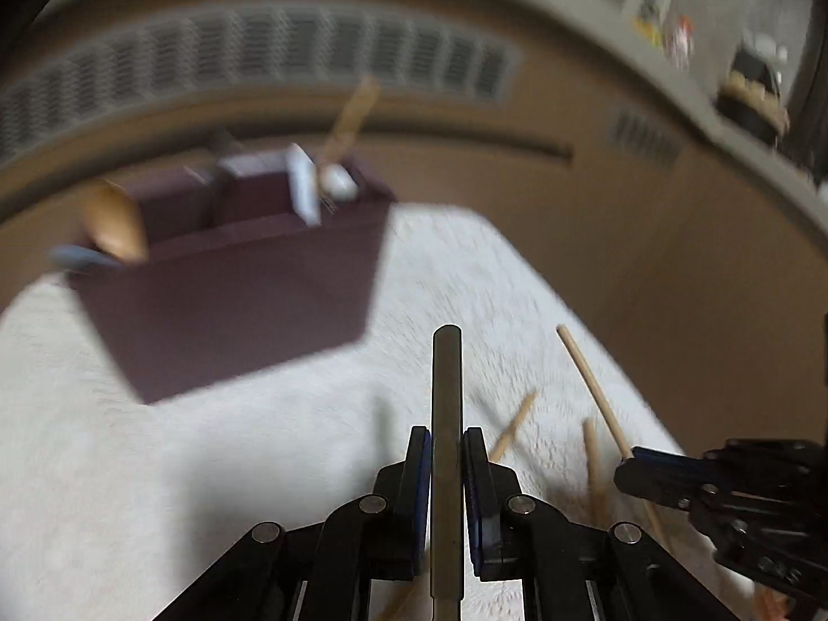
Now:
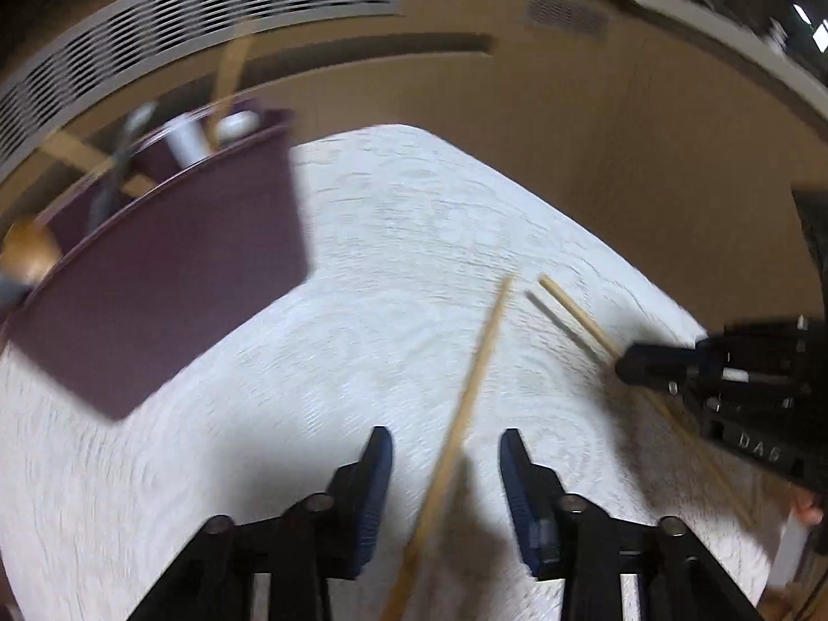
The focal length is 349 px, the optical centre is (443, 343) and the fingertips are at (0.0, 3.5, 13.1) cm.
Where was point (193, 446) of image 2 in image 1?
[218, 454]
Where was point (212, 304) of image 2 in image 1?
[270, 337]
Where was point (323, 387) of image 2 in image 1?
[350, 445]
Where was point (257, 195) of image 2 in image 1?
[345, 259]
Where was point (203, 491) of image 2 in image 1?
[215, 498]
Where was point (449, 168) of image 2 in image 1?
[504, 270]
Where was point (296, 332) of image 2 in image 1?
[339, 390]
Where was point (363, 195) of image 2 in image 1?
[426, 279]
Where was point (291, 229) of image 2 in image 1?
[362, 296]
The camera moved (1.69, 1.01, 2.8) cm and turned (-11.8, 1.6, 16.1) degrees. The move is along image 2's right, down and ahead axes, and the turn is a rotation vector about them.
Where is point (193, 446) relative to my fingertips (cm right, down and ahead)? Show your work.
Same point in image 1: (218, 454)
Lens distortion: too large to triangulate
Depth ≈ 14.5 cm
Right of the camera ≈ -13.3 cm
Down from the camera ≈ 5.5 cm
From the fingertips = (right, down, depth) - fingertips = (-13.3, 5.5, 14.5) - (0.0, 3.5, 13.1) = (-13.3, 2.0, 1.4) cm
Between the fingers? no
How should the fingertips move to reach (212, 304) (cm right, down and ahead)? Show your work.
Same point in image 1: (270, 337)
Lens distortion: too large to triangulate
Depth ≈ 17.8 cm
Right of the camera ≈ -14.1 cm
Down from the camera ≈ -2.4 cm
From the fingertips = (right, down, depth) - fingertips = (-14.1, -2.4, 17.8) - (0.0, 3.5, 13.1) = (-14.1, -5.9, 4.7) cm
Between the fingers? no
